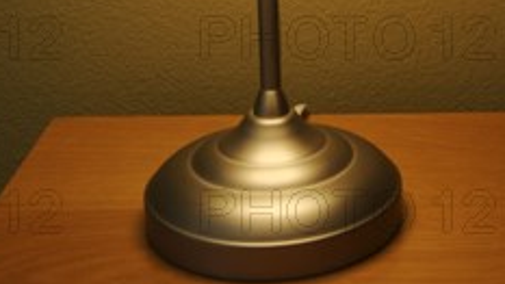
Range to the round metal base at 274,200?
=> 37.8 in.
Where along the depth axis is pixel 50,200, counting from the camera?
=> 40.7 in.
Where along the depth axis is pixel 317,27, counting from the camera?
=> 46.3 in.
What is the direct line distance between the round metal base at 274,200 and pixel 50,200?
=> 5.8 in.
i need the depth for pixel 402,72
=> 46.7 in.
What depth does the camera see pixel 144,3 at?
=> 46.2 in.
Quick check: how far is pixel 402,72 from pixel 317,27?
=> 2.4 in.
